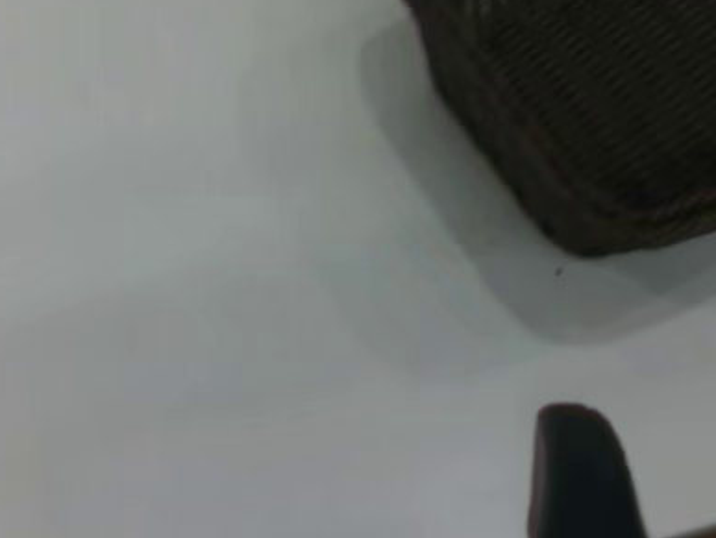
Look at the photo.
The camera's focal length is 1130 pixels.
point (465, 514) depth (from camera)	474 mm
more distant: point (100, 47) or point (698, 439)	point (100, 47)
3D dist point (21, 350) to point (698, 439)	297 mm
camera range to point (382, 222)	534 mm
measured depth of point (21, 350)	506 mm
